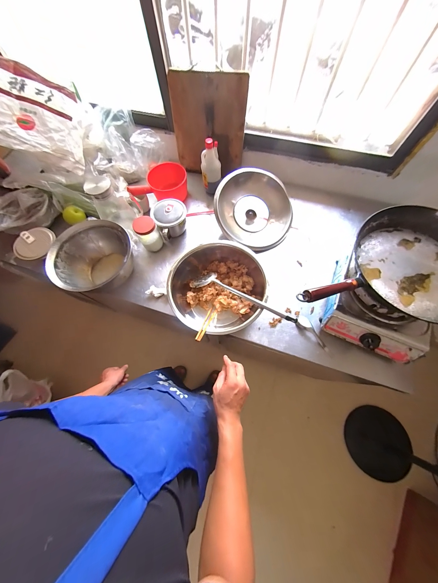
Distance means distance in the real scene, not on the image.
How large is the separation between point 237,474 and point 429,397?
1.84 meters

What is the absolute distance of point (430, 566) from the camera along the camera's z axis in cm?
87.3

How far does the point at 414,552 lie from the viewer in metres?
0.95

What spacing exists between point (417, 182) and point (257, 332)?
2.997 feet

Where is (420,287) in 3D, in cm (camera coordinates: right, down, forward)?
(59.4, -1.1, 56.4)

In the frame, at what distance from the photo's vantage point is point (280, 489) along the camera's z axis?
123.3cm

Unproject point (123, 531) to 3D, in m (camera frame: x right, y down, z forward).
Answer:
(-0.082, 0.206, 0.164)

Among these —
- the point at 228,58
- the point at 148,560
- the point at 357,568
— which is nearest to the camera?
the point at 148,560

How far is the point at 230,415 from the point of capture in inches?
17.49

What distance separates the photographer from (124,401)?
0.34 meters

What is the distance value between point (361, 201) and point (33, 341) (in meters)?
2.46

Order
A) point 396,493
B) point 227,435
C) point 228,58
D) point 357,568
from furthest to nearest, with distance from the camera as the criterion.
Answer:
point 228,58, point 396,493, point 357,568, point 227,435

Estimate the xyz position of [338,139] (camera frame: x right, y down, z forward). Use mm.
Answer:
(544, -692, 868)

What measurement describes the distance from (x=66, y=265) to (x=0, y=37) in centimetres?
98.2

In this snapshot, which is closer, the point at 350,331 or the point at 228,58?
the point at 350,331

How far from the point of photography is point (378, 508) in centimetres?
107.9

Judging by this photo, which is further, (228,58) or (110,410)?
(228,58)

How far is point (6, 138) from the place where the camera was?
684 mm

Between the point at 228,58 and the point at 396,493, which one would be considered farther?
the point at 228,58

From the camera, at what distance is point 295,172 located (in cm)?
90.1

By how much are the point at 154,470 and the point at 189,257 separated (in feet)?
2.17

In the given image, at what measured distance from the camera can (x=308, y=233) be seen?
2.765 feet

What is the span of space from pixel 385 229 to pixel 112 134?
113.8 cm
